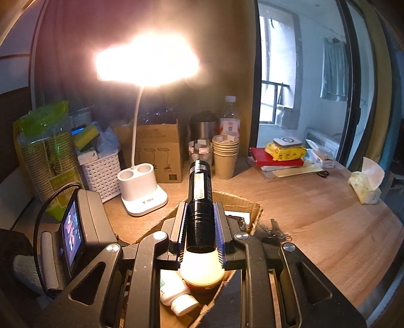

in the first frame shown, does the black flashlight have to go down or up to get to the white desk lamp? up
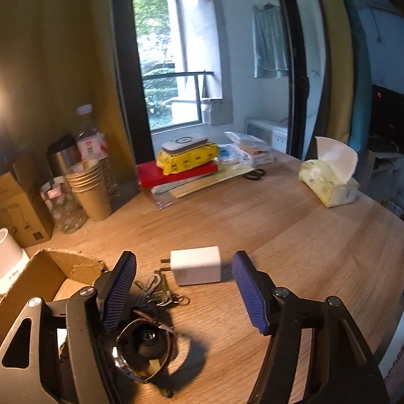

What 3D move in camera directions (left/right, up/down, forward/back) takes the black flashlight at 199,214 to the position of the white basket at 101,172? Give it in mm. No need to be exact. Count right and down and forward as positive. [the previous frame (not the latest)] (-227, -17, 204)
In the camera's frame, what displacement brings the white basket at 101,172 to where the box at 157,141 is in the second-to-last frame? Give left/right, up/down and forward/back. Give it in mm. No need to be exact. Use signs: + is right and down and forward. (126, -74, 55)
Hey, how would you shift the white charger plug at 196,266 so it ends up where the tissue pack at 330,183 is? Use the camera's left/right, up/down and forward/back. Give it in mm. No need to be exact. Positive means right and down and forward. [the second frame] (264, -106, 83)
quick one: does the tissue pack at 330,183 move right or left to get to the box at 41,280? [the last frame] left
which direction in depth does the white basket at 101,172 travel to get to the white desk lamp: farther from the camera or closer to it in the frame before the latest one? closer
